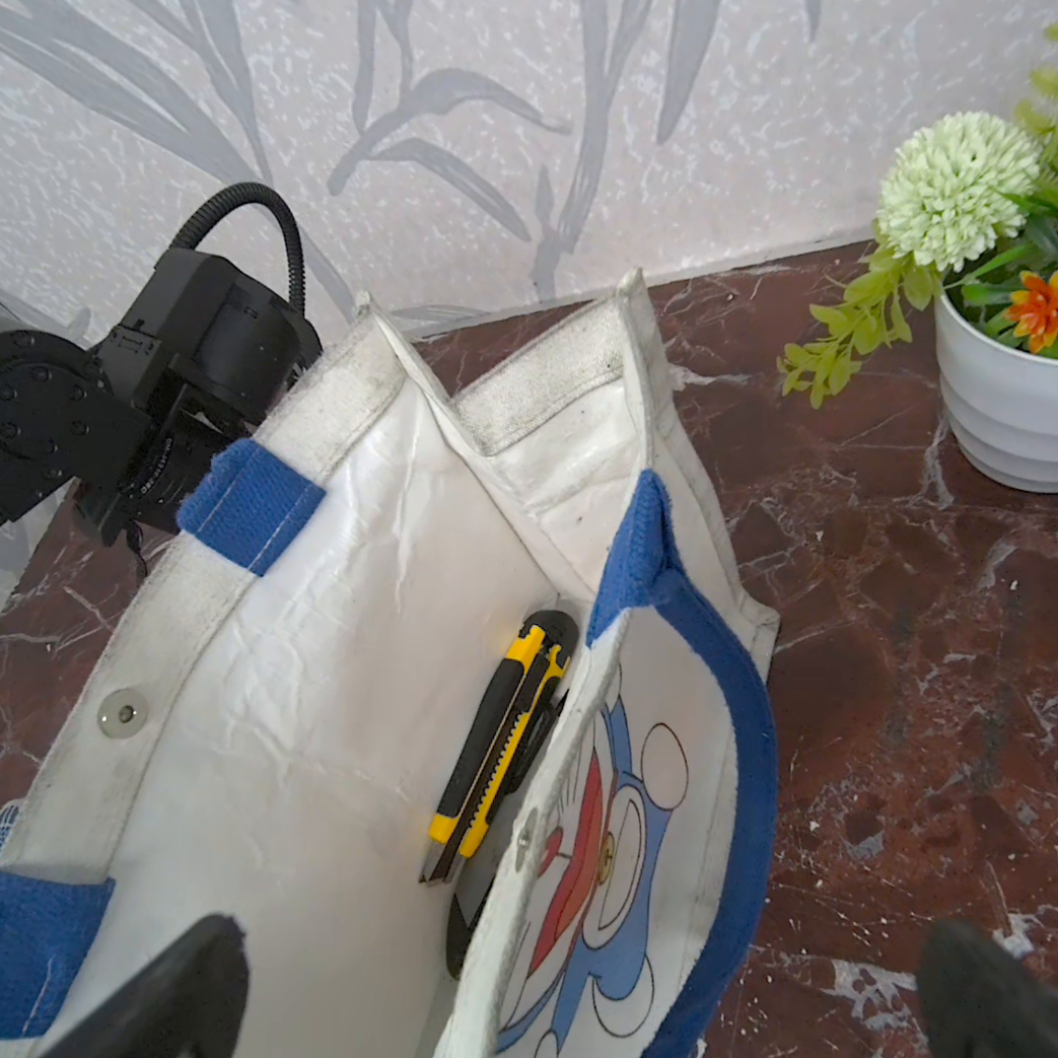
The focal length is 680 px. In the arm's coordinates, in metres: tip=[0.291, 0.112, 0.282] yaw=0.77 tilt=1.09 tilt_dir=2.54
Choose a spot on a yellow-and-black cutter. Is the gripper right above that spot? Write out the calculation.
Yellow-and-black cutter: pixel (513, 714)
Going straight down, the gripper lands at: (787, 1018)
Error right in the picture ≈ -0.128 m
Error up in the picture ≈ 0.135 m
Picture right, in the arm's axes = (cos(yaw), sin(yaw)) = (cos(0.77), sin(0.77)) = (0.718, 0.696)
Picture up, in the arm's axes = (-sin(yaw), cos(yaw)) = (-0.696, 0.718)
Move = error right × picture right + error up × picture up = -0.128 × (0.718, 0.696) + 0.135 × (-0.696, 0.718) = (-0.186, 0.008) m
Target = tip + move = (0.291, 0.112) + (-0.186, 0.008) = (0.105, 0.120) m
Distance to move = √((-0.186)² + 0.008²) = 0.186 m
Lined up (within 0.02 m)? 0.186 ≥ 0.02, so no
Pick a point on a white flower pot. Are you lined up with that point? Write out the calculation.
White flower pot: pixel (1055, 422)
Going straight down, the gripper lands at: (787, 1018)
Error right in the picture ≈ 0.164 m
Error up in the picture ≈ 0.216 m
Picture right, in the arm's axes = (cos(yaw), sin(yaw)) = (cos(0.77), sin(0.77)) = (0.718, 0.696)
Picture up, in the arm's axes = (-sin(yaw), cos(yaw)) = (-0.696, 0.718)
Move = error right × picture right + error up × picture up = 0.164 × (0.718, 0.696) + 0.216 × (-0.696, 0.718) = (-0.033, 0.269) m
Target = tip + move = (0.291, 0.112) + (-0.033, 0.269) = (0.258, 0.381) m
Distance to move = √((-0.033)² + 0.269²) = 0.271 m
Lined up (within 0.02 m)? 0.271 ≥ 0.02, so no
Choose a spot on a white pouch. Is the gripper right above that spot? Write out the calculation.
White pouch: pixel (406, 515)
Going straight down, the gripper lands at: (787, 1018)
Error right in the picture ≈ -0.117 m
Error up in the picture ≈ 0.167 m
Picture right, in the arm's axes = (cos(yaw), sin(yaw)) = (cos(0.77), sin(0.77)) = (0.718, 0.696)
Picture up, in the arm's axes = (-sin(yaw), cos(yaw)) = (-0.696, 0.718)
Move = error right × picture right + error up × picture up = -0.117 × (0.718, 0.696) + 0.167 × (-0.696, 0.718) = (-0.200, 0.038) m
Target = tip + move = (0.291, 0.112) + (-0.200, 0.038) = (0.091, 0.150) m
Distance to move = √((-0.200)² + 0.038²) = 0.204 m
Lined up (within 0.02 m)? 0.204 ≥ 0.02, so no
